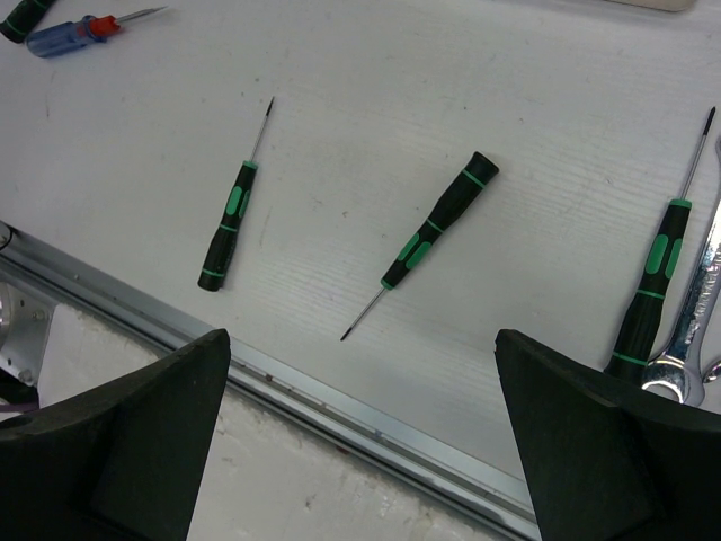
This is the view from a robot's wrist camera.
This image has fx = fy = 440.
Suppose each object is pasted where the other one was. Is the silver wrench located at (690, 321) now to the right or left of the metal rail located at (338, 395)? left
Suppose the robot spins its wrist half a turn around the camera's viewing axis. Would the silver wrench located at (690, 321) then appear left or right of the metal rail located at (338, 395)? left
